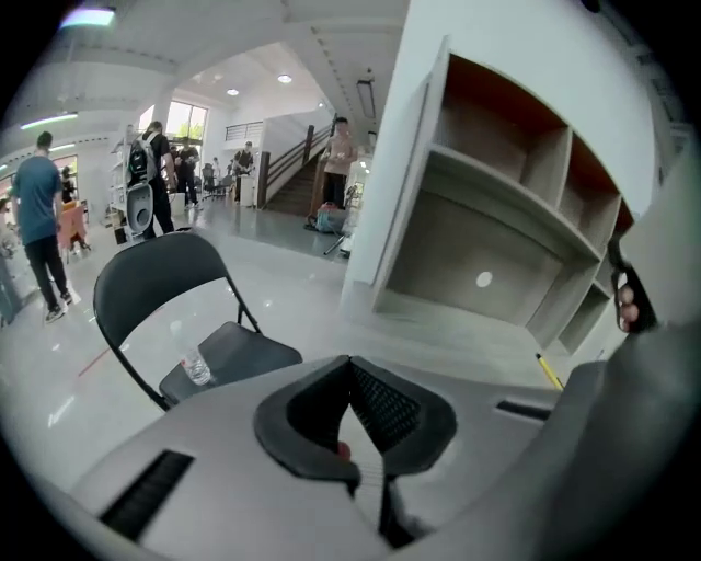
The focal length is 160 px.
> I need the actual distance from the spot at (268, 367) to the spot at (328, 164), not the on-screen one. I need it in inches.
126.0 in or so.
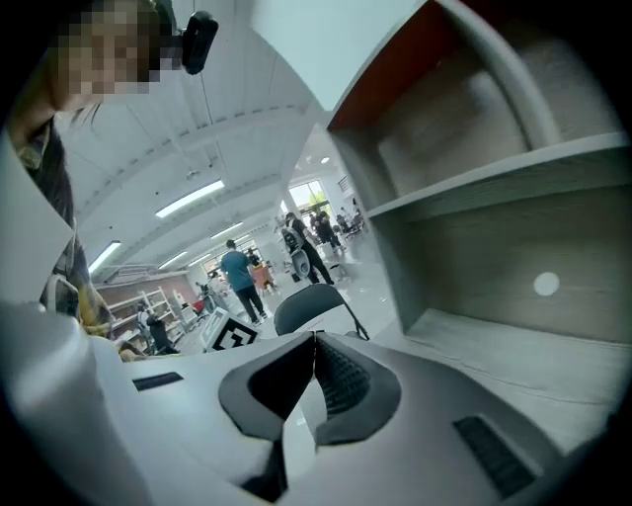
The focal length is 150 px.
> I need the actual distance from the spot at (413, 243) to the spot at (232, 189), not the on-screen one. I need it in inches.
144.1 in or so.
